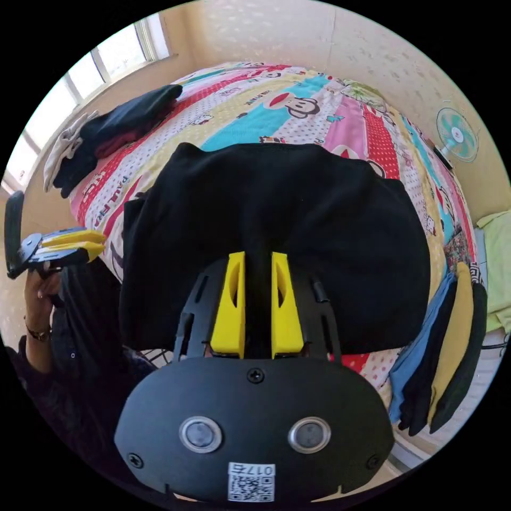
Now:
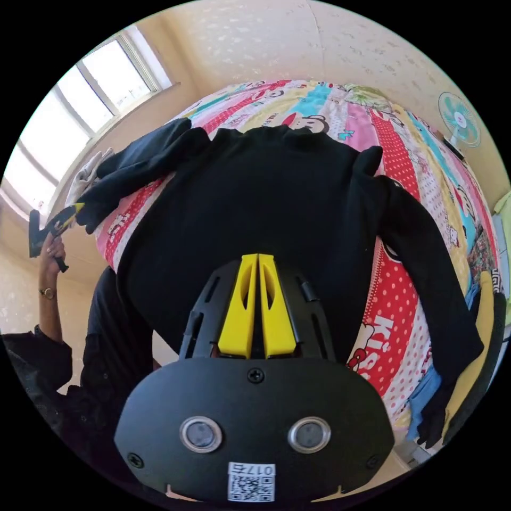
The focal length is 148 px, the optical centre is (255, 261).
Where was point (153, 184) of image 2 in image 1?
[135, 143]
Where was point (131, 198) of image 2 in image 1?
[110, 157]
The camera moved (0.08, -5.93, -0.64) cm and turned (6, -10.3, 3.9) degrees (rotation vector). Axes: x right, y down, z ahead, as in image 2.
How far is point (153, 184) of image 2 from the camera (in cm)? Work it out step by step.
Match in image 1: (135, 143)
Lens distortion: too large to triangulate
Estimated depth ≈ 41.9 cm
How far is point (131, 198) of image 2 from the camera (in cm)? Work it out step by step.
Match in image 1: (110, 157)
Lens distortion: too large to triangulate
Estimated depth ≈ 43.7 cm
